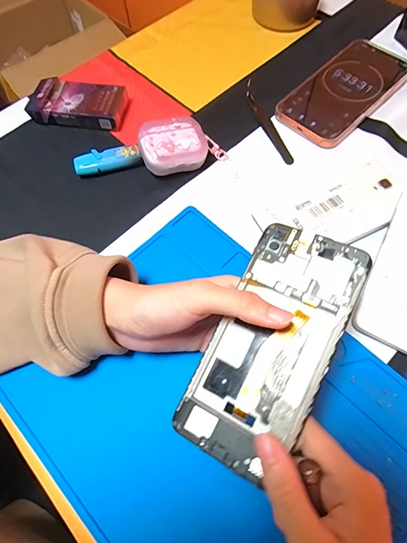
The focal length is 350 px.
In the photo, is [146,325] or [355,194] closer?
[146,325]

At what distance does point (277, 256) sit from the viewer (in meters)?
0.230

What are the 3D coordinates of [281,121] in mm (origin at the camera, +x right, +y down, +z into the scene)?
(87, -166, 384)

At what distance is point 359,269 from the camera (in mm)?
211

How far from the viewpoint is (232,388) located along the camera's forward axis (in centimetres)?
21.5

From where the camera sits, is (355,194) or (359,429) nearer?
(359,429)

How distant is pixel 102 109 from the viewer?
1.248 feet

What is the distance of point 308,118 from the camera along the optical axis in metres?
0.376

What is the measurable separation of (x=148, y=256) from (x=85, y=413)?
5.57 inches

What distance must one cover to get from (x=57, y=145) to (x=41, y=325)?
9.44 inches

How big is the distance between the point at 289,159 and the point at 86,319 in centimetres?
26.0

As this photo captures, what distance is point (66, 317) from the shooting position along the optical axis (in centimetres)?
23.7

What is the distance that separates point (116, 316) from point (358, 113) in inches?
13.25

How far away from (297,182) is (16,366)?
0.300 metres

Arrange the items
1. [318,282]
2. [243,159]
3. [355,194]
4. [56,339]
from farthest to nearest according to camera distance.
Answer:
1. [243,159]
2. [355,194]
3. [56,339]
4. [318,282]

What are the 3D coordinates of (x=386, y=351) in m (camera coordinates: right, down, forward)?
(0.146, 0.064, 0.276)

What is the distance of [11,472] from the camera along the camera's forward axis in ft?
1.646

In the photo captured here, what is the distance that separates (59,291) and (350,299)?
0.189m

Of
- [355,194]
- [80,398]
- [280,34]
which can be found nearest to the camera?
[80,398]

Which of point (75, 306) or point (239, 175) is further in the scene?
point (239, 175)

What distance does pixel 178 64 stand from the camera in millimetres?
459

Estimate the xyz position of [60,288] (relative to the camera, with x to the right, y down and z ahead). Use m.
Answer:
(-0.098, 0.012, 0.239)

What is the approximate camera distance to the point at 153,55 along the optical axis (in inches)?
17.96
